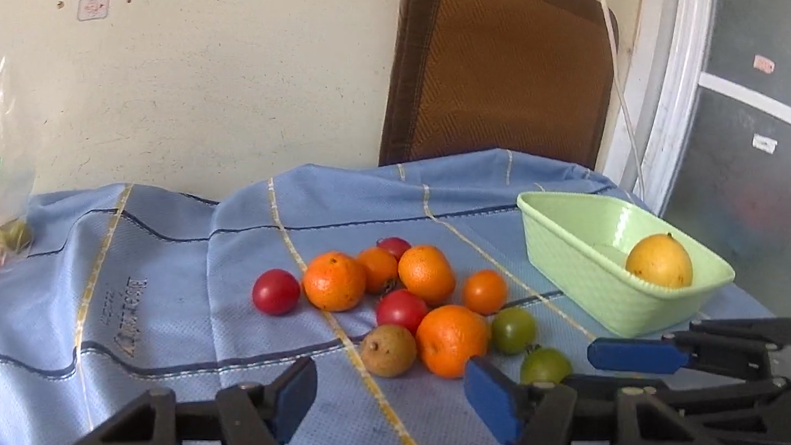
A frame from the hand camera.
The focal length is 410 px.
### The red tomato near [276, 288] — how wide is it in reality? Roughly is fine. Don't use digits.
One inch.

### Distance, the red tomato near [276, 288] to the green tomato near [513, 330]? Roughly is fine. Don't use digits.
Five inches.

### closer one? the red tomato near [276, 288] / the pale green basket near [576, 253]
The red tomato.

